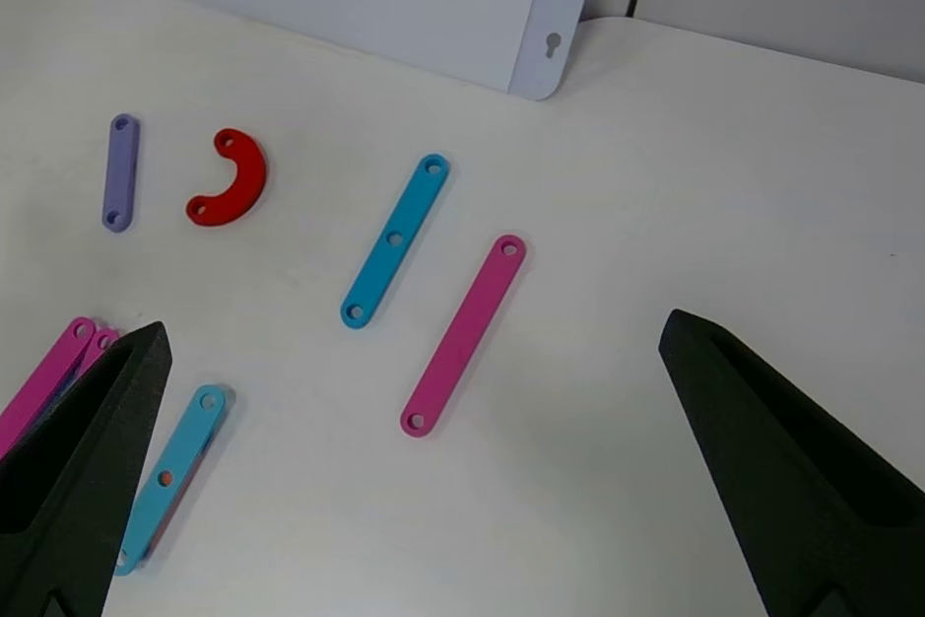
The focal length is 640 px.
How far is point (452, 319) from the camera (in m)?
0.36
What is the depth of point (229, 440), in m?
0.38
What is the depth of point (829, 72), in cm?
36.3
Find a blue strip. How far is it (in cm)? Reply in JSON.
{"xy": [364, 297], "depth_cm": 37.8}
